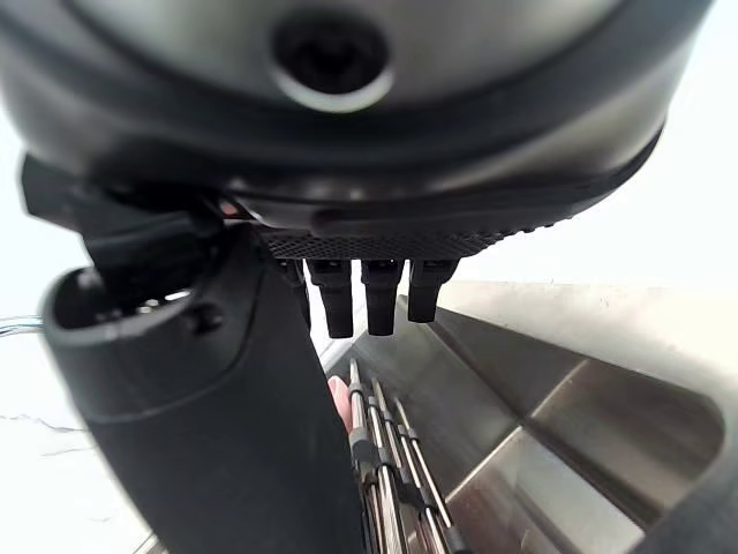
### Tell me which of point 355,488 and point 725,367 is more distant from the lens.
Point 725,367.

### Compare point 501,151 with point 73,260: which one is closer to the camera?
Point 501,151.

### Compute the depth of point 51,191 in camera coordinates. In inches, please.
~2.0 inches.

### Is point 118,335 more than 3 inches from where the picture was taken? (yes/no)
No.

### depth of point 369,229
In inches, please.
~2.6 inches.

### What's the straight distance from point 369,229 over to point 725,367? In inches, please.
~4.5 inches.

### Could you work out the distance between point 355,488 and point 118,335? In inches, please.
~2.3 inches.

